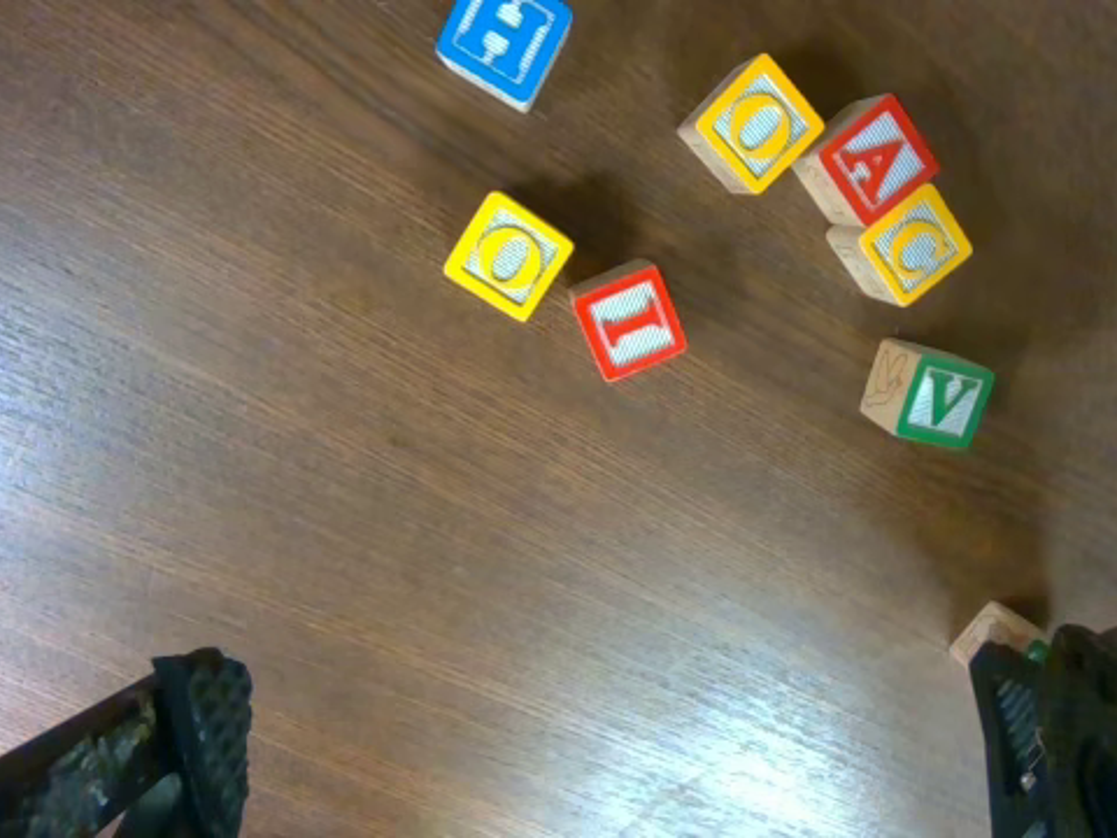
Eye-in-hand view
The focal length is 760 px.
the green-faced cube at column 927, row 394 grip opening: 0.04m.
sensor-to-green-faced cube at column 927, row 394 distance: 0.26m.
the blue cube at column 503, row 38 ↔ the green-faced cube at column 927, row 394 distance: 0.18m.
